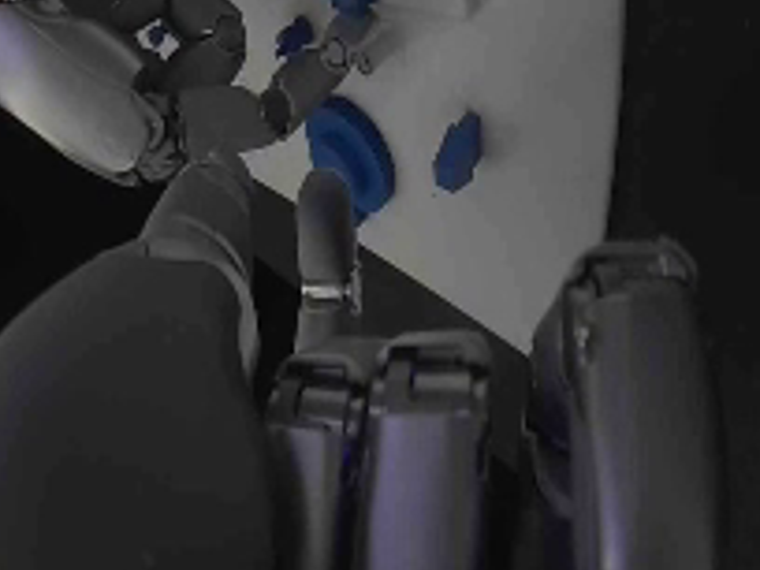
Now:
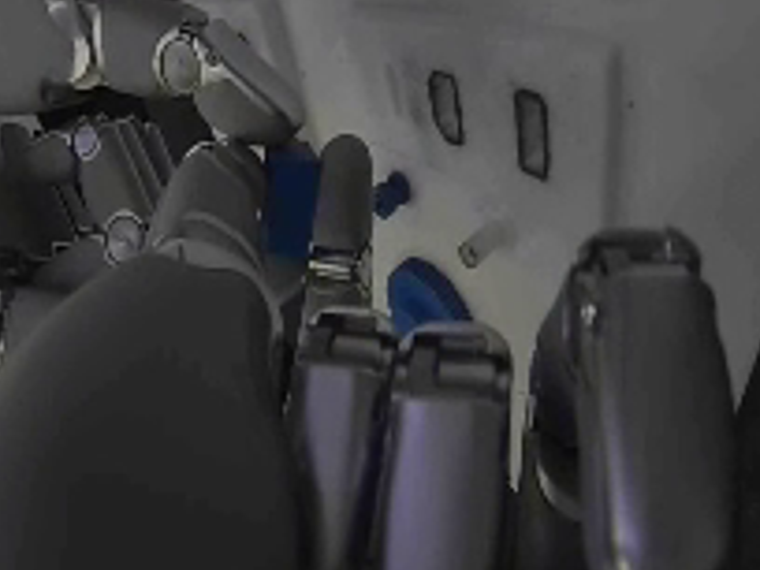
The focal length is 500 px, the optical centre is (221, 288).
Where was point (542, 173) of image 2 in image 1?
out of view
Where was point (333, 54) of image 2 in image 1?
out of view
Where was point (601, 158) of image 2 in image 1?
out of view
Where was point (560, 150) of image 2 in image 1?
out of view
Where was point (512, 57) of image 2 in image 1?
out of view
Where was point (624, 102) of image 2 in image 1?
out of view
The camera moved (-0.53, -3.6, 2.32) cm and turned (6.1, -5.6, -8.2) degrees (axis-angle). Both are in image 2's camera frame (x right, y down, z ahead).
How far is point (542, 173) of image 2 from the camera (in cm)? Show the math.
Same point in image 1: out of view, so can't triangulate
Depth: about 13.4 cm
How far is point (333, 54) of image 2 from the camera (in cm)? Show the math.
Same point in image 1: out of view, so can't triangulate
Depth: about 22.7 cm
